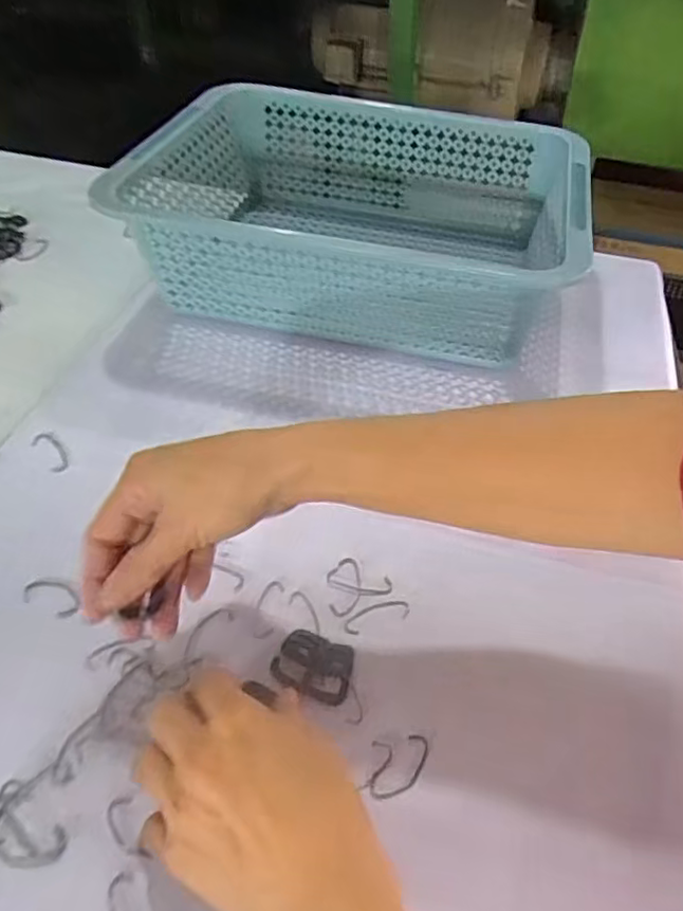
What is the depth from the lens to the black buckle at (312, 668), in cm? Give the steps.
Opposite edges: (272, 659), (350, 687)
Actual size across the line of sight ~ 4.6 cm
Size in pixels = sqrt((350 - 272)**2 + (687 - 659)**2) = 83 px
Focal length ~ 650 px
Distance from the camera = focal length * actual size / size in pixels = 650 * 4.6 / 83 = 36.0 cm
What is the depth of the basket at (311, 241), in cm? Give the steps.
Opposite edges: (92, 184), (592, 257)
Actual size across the line of sight ~ 48.0 cm
Size in pixels = sqrt((592 - 92)**2 + (257 - 184)**2) = 505 px
Distance from the camera = focal length * actual size / size in pixels = 650 * 48.0 / 505 = 61.8 cm
